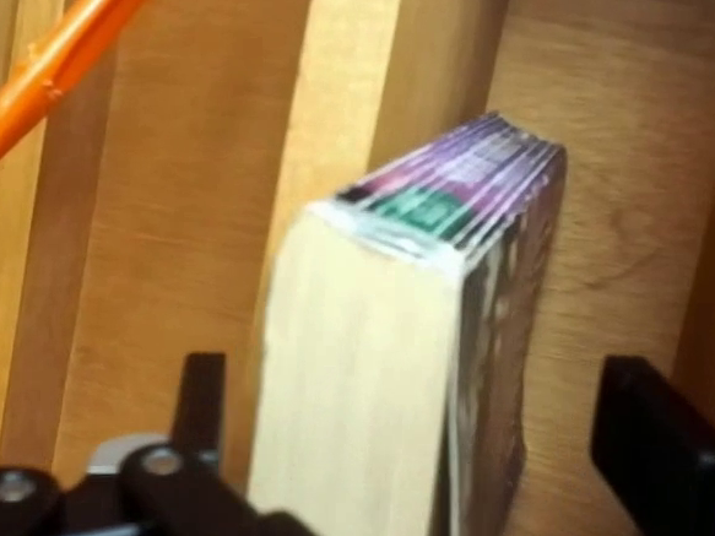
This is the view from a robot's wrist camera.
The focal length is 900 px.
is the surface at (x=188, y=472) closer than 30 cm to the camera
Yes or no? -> Yes.
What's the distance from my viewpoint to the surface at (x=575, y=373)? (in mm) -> 306
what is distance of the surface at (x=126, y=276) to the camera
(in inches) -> 13.3
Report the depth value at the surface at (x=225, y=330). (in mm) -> 330
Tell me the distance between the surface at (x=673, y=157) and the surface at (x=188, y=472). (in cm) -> 22.7
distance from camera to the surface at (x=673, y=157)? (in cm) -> 29.8
